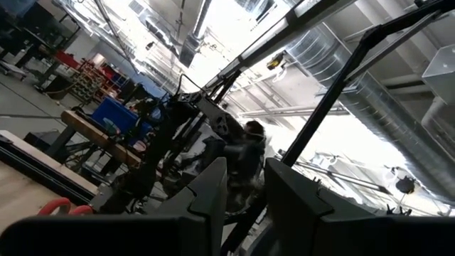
(1) what's the side-to-side gap from the fingers to the scissors @ (x=60, y=203)
Solution: 18.2 centimeters to the left.
(2) From the fingertips, how far forward (along the gripper axis) is the scissors @ (x=60, y=203)?
Solution: Approx. 9.6 centimeters.
